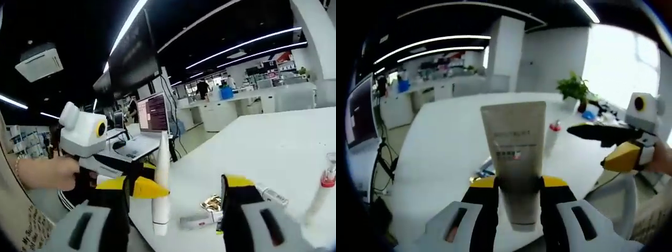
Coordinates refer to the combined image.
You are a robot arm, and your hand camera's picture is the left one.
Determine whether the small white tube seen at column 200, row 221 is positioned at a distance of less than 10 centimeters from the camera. no
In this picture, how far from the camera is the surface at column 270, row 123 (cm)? Estimated at 67.9 centimeters.
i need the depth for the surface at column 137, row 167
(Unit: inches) Around 8.5 inches.
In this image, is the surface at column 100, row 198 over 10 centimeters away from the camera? no
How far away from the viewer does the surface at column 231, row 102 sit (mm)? It's 2610 millimeters away.
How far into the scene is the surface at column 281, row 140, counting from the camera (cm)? Close to 45.2 centimeters.
